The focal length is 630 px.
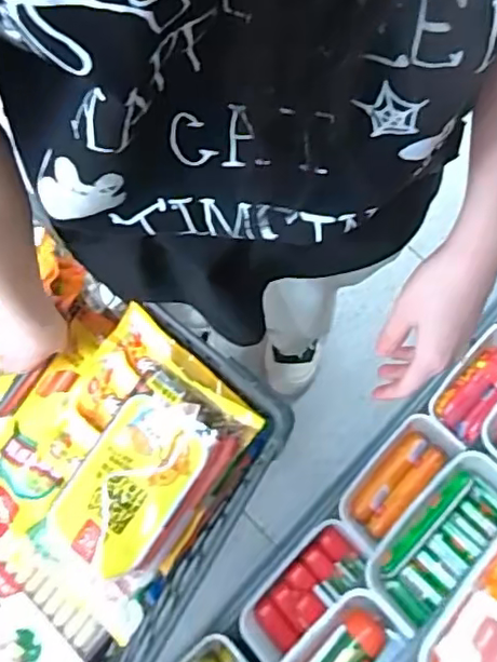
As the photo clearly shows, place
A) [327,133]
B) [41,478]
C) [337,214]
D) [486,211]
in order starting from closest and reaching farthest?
[327,133] < [337,214] < [486,211] < [41,478]

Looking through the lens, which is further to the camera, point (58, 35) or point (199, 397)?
point (199, 397)

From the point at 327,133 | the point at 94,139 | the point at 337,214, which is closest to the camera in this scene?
the point at 94,139

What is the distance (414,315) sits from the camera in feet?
1.423

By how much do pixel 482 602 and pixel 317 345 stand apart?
0.668 m

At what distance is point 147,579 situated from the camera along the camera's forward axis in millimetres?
583

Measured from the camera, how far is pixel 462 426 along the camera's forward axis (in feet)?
3.464

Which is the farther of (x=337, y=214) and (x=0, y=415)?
(x=0, y=415)

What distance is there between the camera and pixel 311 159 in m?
0.288

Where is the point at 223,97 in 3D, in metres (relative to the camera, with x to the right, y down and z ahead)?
(-0.012, -0.104, 0.268)

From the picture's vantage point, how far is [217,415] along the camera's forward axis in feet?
1.899

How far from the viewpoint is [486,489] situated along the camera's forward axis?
0.829 metres

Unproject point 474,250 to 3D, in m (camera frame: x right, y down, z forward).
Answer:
(0.142, -0.052, 0.389)

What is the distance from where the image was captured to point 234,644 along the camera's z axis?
1.026 metres

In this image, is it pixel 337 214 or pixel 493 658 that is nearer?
pixel 337 214

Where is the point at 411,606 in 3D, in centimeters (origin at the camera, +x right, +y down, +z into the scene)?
(19.6, 32.1, 82.3)

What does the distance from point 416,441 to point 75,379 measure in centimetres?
64.4

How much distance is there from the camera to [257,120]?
0.279 m

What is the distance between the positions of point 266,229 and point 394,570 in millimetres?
619

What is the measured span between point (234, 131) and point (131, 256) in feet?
0.533

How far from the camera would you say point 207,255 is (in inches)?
15.53

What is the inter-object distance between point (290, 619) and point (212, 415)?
1.980 feet

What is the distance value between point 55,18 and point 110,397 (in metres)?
0.475
